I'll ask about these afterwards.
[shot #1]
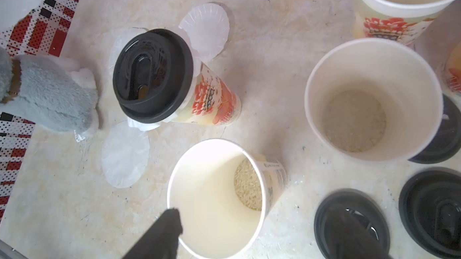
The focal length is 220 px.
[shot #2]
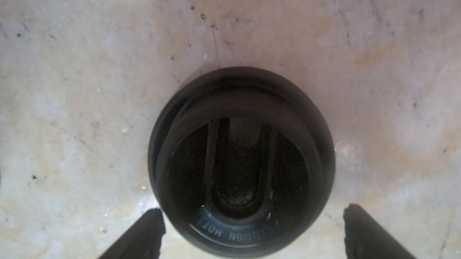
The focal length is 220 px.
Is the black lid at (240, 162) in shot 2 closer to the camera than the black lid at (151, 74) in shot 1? Yes
